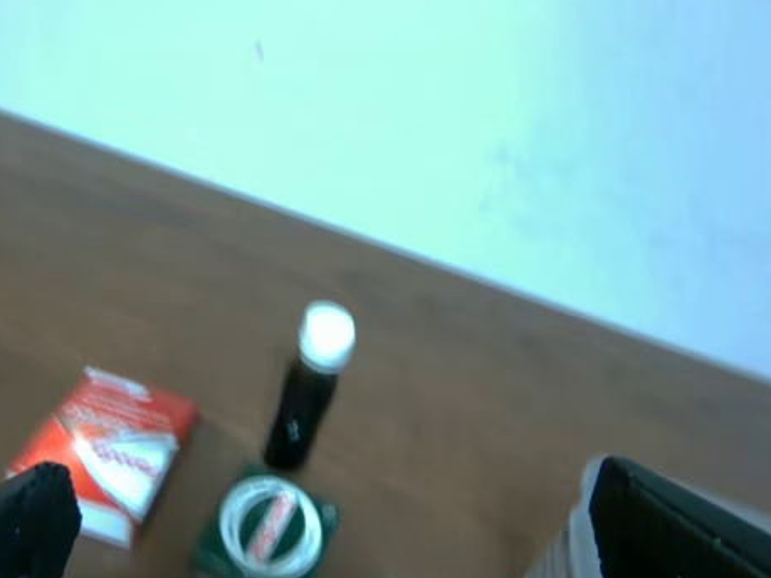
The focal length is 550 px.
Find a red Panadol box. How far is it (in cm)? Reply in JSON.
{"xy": [113, 432], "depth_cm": 31.1}
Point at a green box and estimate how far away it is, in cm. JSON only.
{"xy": [259, 553], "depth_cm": 28.3}
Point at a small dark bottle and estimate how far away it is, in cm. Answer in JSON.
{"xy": [326, 330], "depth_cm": 30.7}
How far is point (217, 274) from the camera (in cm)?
51.3
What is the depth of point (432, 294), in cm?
58.8
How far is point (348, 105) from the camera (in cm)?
57.8
